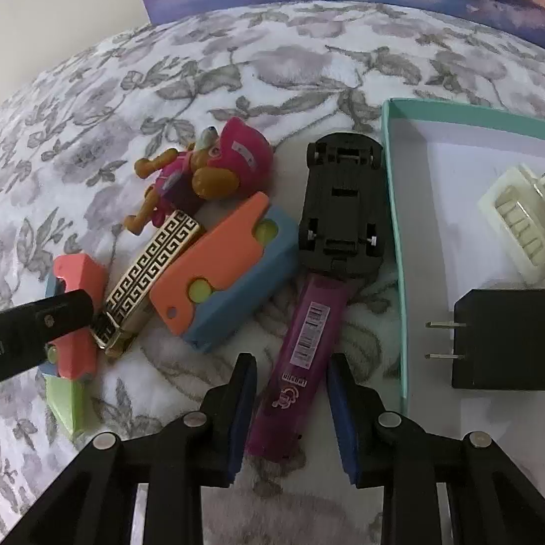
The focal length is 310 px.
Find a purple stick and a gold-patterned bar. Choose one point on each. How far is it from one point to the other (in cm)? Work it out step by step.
Purple stick: pixel (308, 344), depth ≈ 11.9 cm
Gold-patterned bar: pixel (154, 274), depth ≈ 13.4 cm
Offset across the image ≈ 7.6 cm
Depth offset = 13.4 - 11.9 = 1.5 cm
Straight-line distance = √(offset across the image² + depth offset²) = √(7.6² + 1.5²) = 7.7 cm
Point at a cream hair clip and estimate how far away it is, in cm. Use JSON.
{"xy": [532, 215], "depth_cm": 10.2}
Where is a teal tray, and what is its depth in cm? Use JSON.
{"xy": [393, 230], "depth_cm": 11.7}
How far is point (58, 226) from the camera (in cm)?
18.0
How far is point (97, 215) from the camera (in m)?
0.174
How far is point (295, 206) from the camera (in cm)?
15.1
